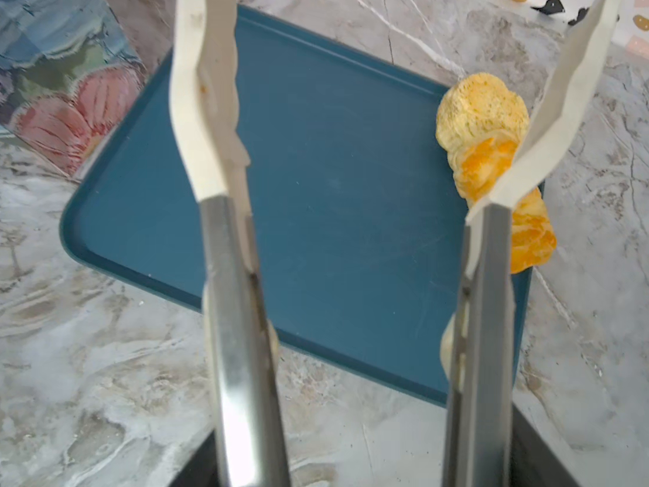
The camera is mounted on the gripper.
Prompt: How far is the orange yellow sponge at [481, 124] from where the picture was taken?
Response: About 13.7 inches.

